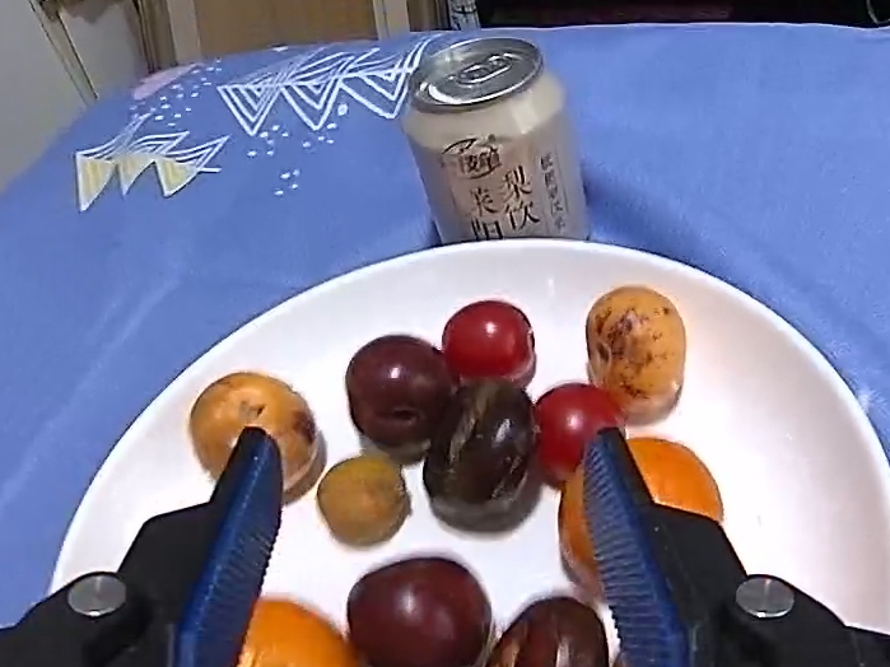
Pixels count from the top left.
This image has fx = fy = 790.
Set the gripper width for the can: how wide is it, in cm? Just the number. 6.2
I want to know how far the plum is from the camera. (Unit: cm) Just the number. 24.8
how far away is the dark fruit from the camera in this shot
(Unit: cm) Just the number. 22.0
